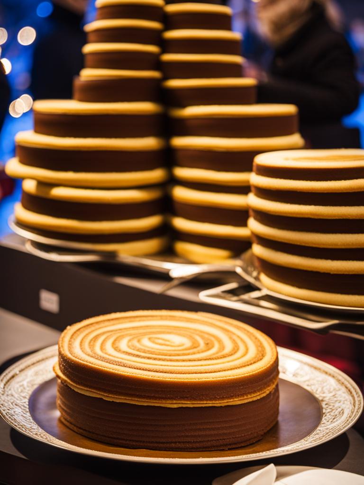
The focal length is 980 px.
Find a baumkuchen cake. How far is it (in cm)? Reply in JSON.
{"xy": [215, 131], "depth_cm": 120.6}
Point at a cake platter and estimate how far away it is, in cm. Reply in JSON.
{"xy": [114, 258], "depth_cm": 121.7}
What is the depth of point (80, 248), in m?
1.247
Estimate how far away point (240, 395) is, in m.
0.830
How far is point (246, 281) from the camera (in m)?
1.109
